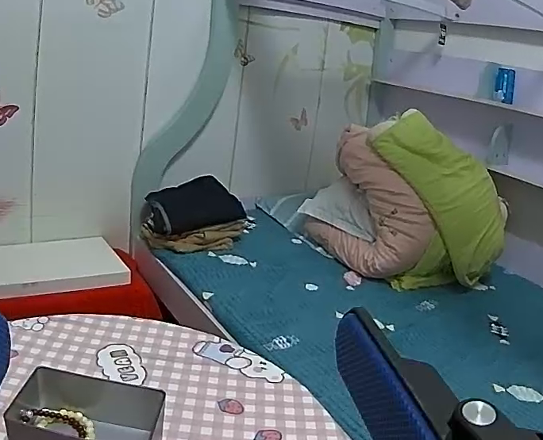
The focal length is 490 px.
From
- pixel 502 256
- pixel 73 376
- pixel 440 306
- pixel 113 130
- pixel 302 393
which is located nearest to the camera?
pixel 73 376

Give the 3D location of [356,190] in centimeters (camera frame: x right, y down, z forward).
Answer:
(30.9, -10.3, 176.3)

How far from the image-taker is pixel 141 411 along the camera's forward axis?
1.595 feet

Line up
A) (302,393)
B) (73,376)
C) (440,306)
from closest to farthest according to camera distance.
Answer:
(73,376) < (302,393) < (440,306)

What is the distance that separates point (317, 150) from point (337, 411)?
1.410 metres

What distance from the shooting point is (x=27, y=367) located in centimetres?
55.3

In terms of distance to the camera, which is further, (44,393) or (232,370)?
(232,370)

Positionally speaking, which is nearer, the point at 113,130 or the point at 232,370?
the point at 232,370

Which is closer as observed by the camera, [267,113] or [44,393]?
[44,393]

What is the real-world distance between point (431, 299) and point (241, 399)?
1109mm

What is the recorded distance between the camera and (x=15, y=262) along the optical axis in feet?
4.710

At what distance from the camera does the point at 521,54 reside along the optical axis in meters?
1.688

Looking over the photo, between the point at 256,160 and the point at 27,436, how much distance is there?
5.622 feet

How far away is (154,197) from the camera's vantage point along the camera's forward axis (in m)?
1.675

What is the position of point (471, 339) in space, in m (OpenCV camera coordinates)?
(0.586, 0.345, 1.306)

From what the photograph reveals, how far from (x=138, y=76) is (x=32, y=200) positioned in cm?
57.7

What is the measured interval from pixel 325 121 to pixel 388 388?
6.993ft

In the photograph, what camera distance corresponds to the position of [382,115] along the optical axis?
2.285m

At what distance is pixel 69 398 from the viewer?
482 mm

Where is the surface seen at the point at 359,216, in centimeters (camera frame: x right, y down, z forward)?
(31.0, -0.9, 170.7)

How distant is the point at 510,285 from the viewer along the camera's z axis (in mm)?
1670

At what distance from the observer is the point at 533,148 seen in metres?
1.658

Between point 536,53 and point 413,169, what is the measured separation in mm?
737
